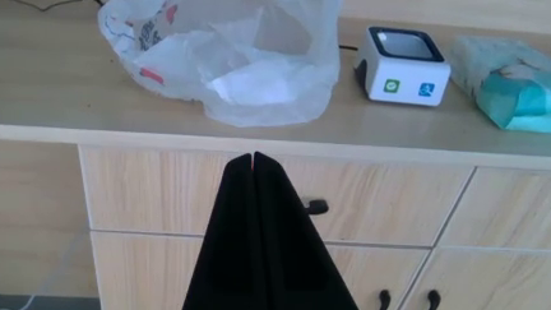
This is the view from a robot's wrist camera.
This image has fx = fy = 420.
Question: Pixel 470,308 or pixel 415,153, farther from camera?
Answer: pixel 470,308

Question: How far away does pixel 248,61 sit from the point where this was shot?
Answer: 38.5cm

Question: How far away does pixel 271,84 sit from the point where this was shot?
Answer: 36.7cm

Question: Find the distance between pixel 415,153 and pixel 49,236.
Answer: 101.5cm

Question: distance camera pixel 251,114
Answer: 45.2cm

Question: How far off is pixel 271,84 from pixel 470,308?
Answer: 50.2cm

